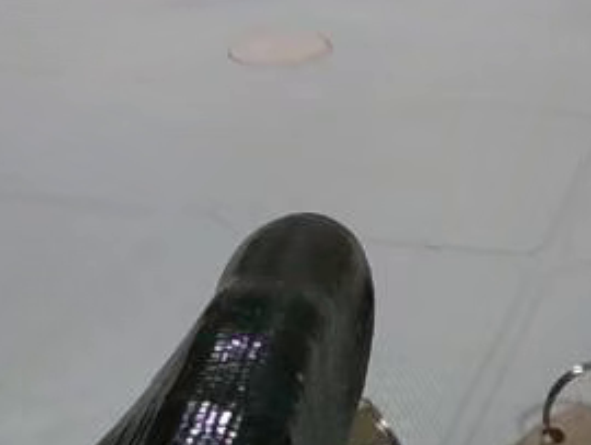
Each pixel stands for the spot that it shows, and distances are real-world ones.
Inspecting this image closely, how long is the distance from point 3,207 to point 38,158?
4.0cm

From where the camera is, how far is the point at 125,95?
0.404m

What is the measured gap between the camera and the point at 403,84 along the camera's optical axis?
0.399m

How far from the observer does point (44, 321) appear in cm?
25.1

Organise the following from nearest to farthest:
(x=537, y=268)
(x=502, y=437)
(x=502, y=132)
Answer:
1. (x=502, y=437)
2. (x=537, y=268)
3. (x=502, y=132)

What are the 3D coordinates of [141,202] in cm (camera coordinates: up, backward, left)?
(0.7, -30.7, 4.9)

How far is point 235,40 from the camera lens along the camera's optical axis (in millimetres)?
467

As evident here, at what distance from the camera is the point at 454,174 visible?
311 mm

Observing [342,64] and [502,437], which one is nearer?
[502,437]

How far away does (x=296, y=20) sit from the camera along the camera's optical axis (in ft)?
1.630

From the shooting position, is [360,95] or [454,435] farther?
[360,95]

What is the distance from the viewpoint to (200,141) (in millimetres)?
351

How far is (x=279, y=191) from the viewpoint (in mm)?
309

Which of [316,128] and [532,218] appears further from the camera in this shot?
[316,128]

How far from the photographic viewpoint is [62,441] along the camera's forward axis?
20.9cm

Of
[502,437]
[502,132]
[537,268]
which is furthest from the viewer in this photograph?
[502,132]

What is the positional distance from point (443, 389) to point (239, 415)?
0.495 ft

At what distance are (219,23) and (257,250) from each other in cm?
41.8

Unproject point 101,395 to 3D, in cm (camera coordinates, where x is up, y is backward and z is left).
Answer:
(-4.0, -22.1, 4.4)

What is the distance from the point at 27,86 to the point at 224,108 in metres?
0.096

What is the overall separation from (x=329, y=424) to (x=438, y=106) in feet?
0.993

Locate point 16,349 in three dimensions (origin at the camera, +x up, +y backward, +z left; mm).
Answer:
(-32, -240, 68)

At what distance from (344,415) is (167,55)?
37.7cm
